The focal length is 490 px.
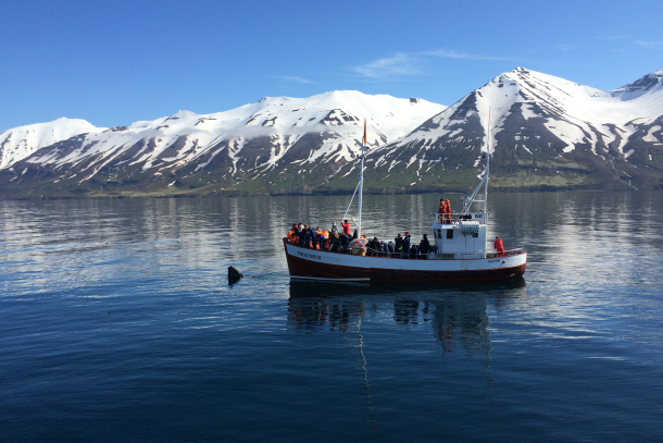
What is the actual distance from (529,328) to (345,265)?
19.0 metres

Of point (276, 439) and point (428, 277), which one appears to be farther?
point (428, 277)

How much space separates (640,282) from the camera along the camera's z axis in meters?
46.0

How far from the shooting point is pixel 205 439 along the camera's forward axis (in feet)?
61.7

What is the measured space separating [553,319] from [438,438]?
63.8 feet

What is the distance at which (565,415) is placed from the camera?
20.1 metres

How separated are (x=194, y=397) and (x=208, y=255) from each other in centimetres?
4566

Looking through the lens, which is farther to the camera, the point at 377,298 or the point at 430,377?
the point at 377,298

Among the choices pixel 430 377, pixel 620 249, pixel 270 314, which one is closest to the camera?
pixel 430 377

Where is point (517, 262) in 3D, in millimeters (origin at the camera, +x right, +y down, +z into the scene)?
(18195, 4032, 47406)

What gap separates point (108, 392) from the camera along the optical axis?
23.1m

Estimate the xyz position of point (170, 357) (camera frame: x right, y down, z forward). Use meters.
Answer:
(-9.18, 7.72, 27.61)

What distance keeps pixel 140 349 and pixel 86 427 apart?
9.10 m

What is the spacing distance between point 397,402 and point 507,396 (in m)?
5.03

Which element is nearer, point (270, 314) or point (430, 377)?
point (430, 377)

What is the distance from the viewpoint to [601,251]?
2542 inches

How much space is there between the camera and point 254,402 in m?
21.8

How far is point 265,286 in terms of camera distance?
154ft

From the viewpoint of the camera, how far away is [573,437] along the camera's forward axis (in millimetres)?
18500

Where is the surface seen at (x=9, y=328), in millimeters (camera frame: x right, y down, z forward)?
(-22748, 7519, 34281)

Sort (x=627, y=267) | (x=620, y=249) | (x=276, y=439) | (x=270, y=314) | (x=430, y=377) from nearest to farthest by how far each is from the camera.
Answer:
(x=276, y=439), (x=430, y=377), (x=270, y=314), (x=627, y=267), (x=620, y=249)

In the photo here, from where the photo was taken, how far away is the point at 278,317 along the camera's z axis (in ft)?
119

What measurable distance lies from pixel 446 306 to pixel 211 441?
981 inches
